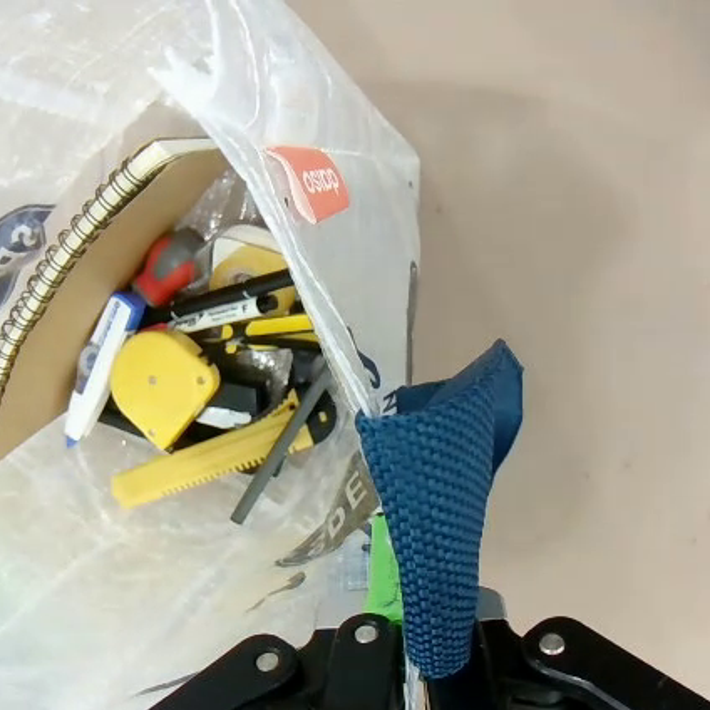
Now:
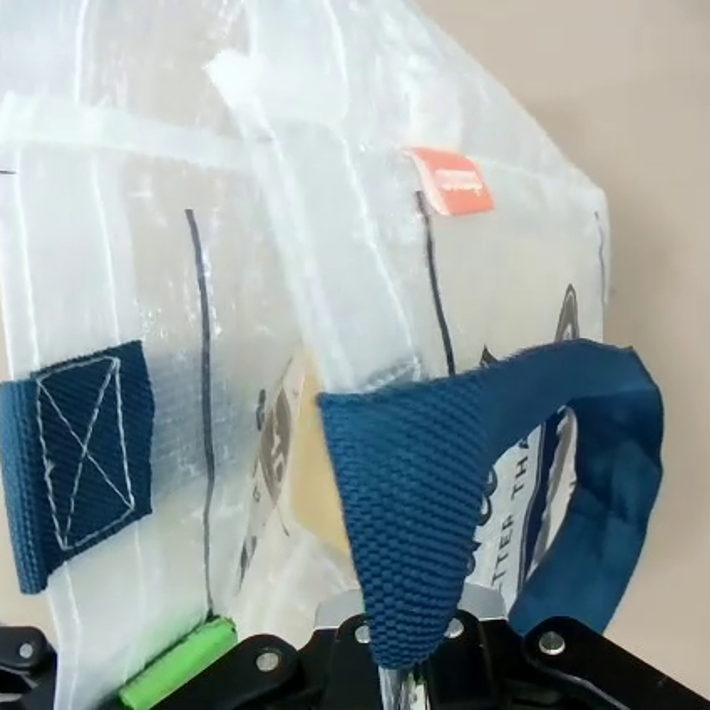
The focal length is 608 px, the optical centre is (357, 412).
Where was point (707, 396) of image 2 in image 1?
[531, 342]
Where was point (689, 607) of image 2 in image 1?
hidden
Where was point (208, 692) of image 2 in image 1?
on the gripper
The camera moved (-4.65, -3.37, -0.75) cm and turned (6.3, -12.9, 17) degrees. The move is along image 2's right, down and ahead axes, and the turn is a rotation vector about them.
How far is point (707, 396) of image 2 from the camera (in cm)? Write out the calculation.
In image 1: (531, 342)
Lens distortion: too large to triangulate
Depth by eye ≈ 32.3 cm
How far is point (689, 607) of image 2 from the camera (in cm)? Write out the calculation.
In image 1: hidden, so can't triangulate
Depth by eye ≈ 35.1 cm
